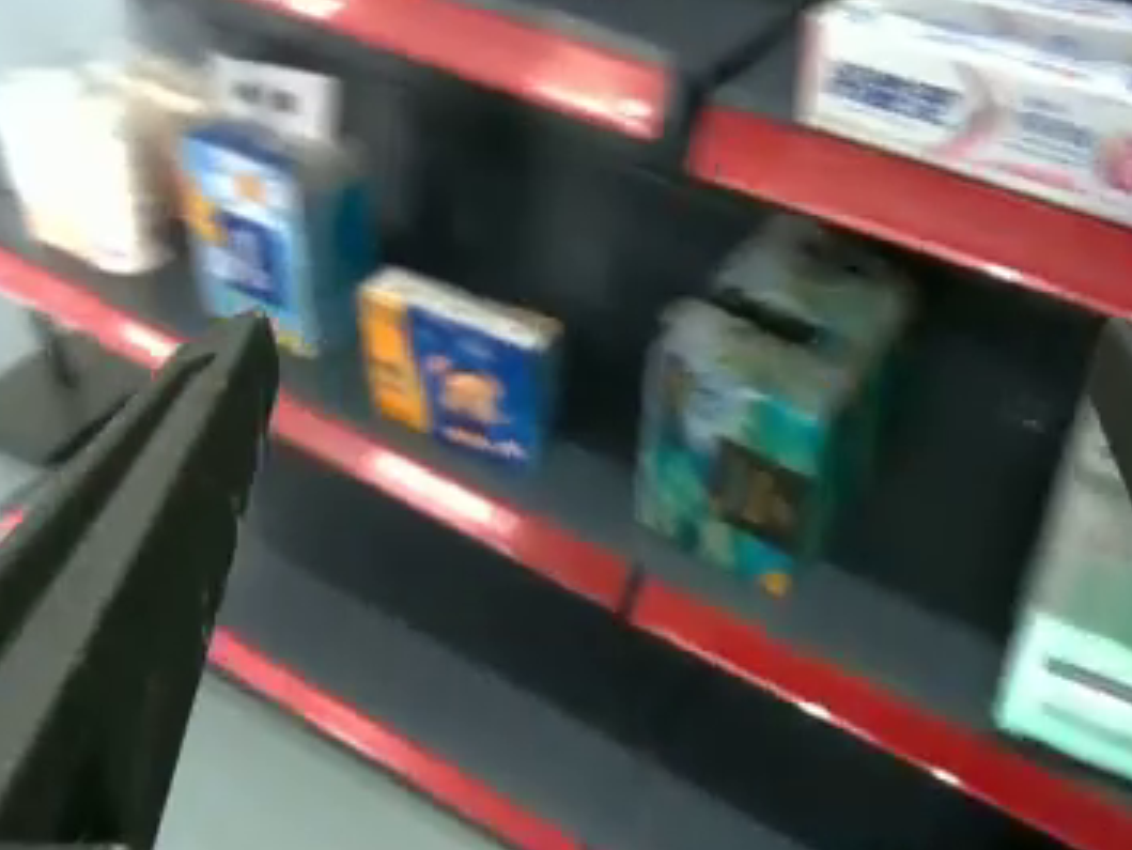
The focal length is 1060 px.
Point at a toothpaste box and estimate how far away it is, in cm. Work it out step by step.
Pixel: (1085, 136)
Endpoints: (993, 181), (1026, 47)
Apparent size = √((1026 - 993)² + (181 - 47)²) = 138 px
Real size ≈ 6.3 cm
Depth = focal length × real size / apparent size = 1060 × 6.3 / 138 = 48.4 cm
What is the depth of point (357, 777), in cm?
112.8
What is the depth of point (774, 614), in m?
0.79
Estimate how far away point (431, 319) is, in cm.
82.2
